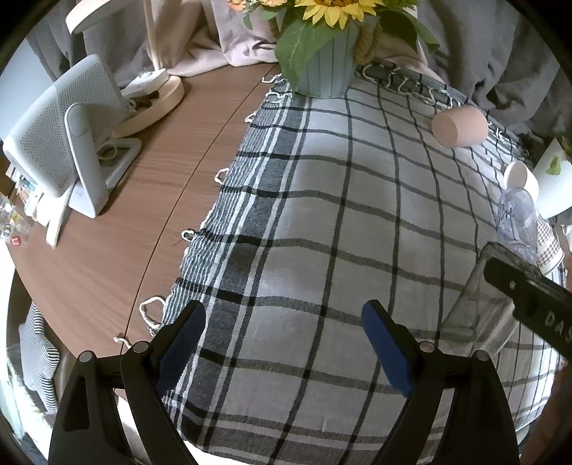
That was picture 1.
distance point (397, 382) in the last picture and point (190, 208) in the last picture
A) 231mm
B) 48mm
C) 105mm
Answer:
A
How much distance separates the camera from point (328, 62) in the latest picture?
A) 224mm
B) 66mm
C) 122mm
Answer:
A
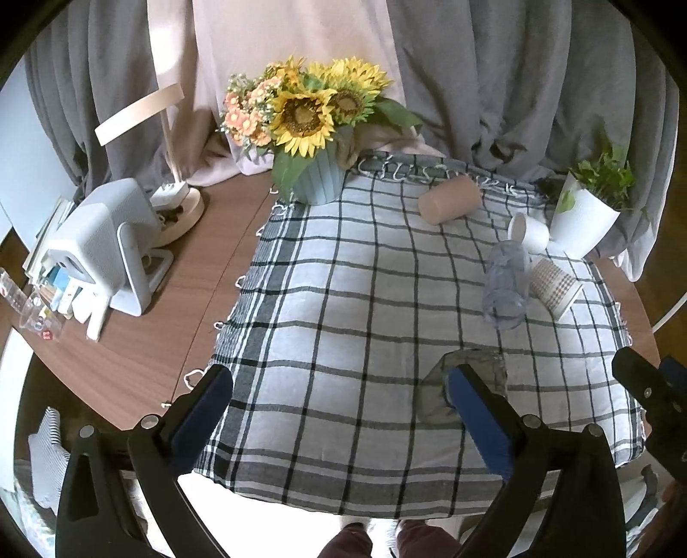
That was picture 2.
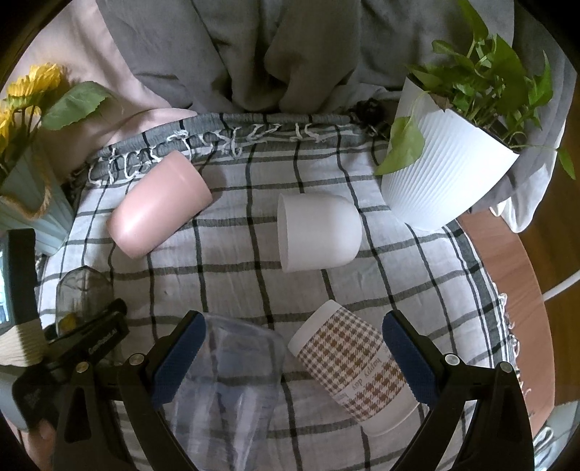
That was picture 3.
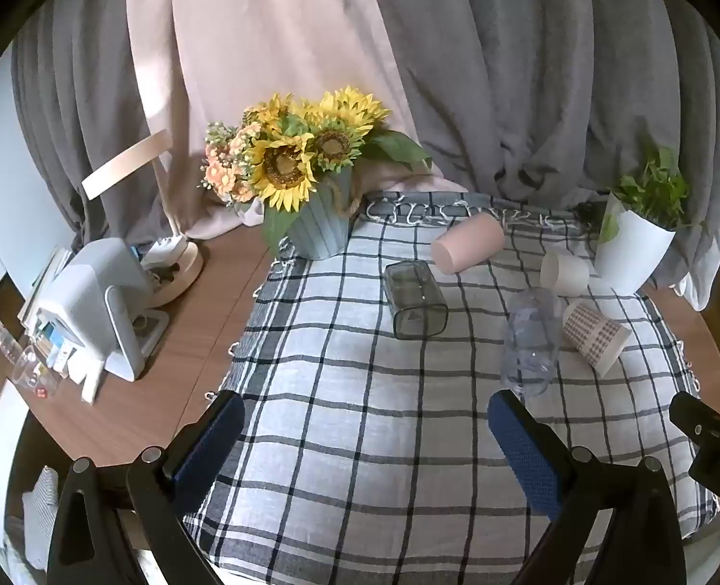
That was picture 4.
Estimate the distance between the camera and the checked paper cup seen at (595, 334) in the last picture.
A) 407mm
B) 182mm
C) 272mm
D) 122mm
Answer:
C
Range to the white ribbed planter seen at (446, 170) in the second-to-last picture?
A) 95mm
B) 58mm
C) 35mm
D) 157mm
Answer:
D
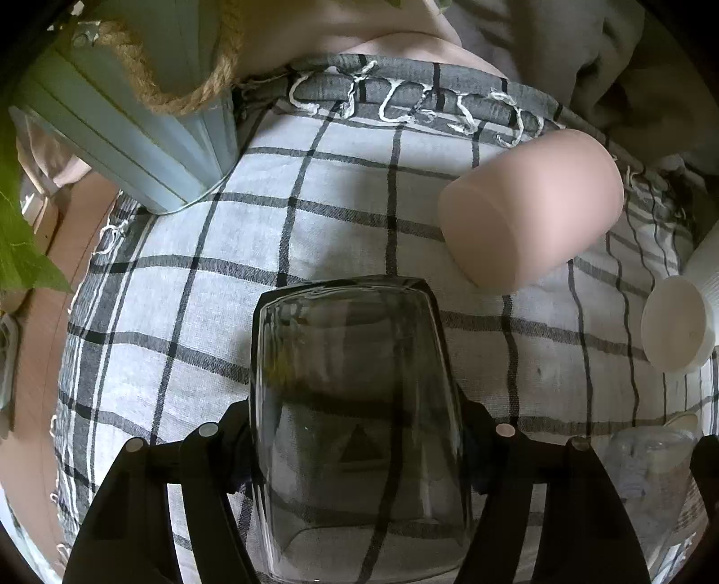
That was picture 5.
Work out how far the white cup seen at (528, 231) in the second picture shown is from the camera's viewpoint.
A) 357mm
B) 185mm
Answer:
A
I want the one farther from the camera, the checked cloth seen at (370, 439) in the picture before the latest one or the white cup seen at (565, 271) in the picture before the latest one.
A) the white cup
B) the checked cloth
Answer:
A
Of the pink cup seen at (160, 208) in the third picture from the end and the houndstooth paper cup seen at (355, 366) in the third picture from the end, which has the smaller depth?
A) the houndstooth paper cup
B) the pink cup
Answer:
A
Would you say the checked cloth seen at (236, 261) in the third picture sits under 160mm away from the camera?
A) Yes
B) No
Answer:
B
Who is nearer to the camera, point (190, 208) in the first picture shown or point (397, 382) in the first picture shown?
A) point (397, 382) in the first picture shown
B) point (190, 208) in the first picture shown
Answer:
A
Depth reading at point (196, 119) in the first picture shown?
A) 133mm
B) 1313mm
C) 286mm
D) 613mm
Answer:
C
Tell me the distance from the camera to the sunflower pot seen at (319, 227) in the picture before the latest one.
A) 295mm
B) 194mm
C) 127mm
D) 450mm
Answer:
D
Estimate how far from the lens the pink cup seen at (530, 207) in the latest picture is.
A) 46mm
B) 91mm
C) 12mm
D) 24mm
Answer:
B
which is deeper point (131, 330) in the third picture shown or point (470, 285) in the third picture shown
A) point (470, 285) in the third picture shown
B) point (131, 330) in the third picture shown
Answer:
A
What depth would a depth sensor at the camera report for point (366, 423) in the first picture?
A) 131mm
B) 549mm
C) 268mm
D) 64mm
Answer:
A
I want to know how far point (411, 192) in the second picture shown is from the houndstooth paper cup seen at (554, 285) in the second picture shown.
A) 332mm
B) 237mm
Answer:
A
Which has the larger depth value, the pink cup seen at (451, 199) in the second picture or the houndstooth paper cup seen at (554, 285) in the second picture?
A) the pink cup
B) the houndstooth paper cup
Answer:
A
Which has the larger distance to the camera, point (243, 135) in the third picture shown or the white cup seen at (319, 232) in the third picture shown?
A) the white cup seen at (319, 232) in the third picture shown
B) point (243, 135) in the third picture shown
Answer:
B
